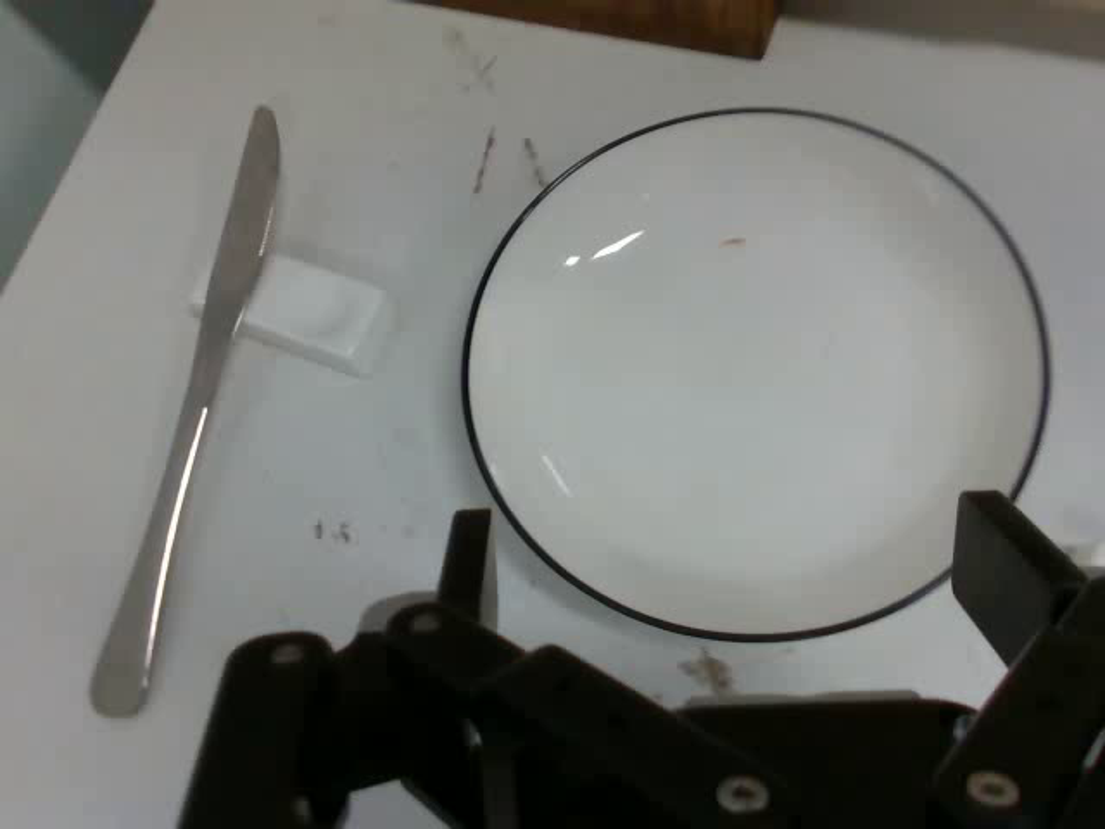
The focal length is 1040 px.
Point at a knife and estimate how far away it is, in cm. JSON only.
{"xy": [121, 681], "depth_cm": 36.6}
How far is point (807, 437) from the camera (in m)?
0.351
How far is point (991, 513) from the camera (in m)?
0.171
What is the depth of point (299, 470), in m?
0.383
